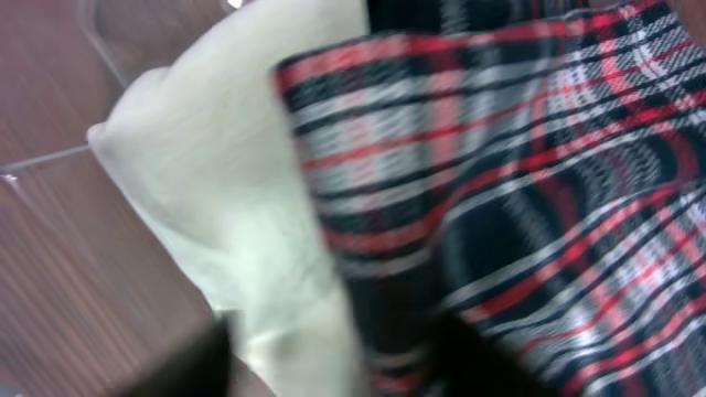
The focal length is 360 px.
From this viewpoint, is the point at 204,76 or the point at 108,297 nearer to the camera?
the point at 204,76

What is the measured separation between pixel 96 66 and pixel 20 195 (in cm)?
8.9

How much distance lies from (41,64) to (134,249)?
0.111 meters

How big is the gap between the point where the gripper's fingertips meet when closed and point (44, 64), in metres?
0.217

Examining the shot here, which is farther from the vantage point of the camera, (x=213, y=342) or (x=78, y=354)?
(x=78, y=354)

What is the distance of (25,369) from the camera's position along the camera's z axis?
23.0cm

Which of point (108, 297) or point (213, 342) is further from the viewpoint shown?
point (108, 297)

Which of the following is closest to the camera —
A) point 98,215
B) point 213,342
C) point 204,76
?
point 213,342

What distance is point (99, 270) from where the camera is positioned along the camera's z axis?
0.710ft

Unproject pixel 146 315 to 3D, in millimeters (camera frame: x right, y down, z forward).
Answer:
(-128, 75, 224)

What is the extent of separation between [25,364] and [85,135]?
0.158 metres

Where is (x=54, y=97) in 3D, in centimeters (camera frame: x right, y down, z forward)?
(-16.2, -5.5, 19.4)

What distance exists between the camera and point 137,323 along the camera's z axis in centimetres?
22.5

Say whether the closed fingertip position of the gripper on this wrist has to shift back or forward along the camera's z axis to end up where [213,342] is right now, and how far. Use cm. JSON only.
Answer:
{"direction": "back", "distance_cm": 2.0}

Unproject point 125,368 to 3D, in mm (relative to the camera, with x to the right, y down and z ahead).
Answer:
(-147, 112, 231)

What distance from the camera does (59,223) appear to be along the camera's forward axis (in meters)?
0.209

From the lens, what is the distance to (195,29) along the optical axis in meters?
0.189

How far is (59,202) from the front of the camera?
207 mm

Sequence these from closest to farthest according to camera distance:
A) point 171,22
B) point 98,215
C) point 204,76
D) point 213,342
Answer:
point 213,342 < point 204,76 < point 171,22 < point 98,215

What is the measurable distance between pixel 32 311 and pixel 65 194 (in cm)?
8.1

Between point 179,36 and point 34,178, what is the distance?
11.8 cm

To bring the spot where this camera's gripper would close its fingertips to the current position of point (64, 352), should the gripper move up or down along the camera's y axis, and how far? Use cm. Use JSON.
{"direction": "down", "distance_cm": 6.5}

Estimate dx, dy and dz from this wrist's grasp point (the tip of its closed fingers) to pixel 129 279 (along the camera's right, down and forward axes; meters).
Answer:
(-0.135, 0.016, 0.123)

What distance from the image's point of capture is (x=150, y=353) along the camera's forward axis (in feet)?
0.753

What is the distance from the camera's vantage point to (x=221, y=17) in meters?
0.188

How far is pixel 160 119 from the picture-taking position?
0.350 ft

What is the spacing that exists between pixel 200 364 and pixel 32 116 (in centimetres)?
21.1
